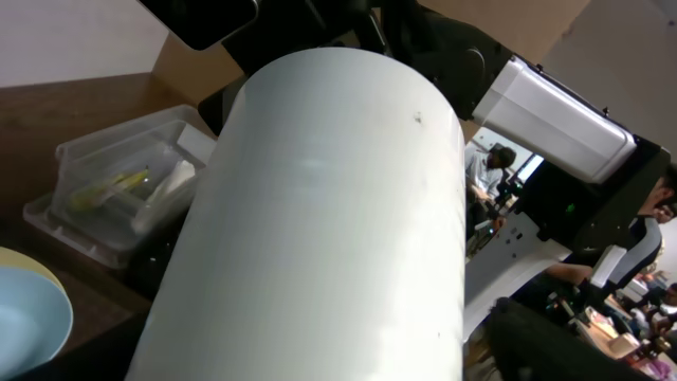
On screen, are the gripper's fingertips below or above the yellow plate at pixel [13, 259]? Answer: Below.
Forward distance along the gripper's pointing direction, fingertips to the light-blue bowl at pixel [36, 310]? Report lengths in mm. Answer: ~172 mm.
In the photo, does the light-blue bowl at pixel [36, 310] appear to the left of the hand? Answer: Yes.
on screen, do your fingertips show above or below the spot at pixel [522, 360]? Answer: Above.
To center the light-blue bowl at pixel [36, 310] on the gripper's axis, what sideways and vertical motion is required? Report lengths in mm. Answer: Left 293 mm; down 175 mm.
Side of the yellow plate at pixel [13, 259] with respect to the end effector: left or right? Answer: Left.
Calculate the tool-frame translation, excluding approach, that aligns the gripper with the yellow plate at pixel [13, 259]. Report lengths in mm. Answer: Left 329 mm; down 140 mm.
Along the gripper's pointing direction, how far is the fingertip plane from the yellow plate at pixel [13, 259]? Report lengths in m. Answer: ~0.205 m.
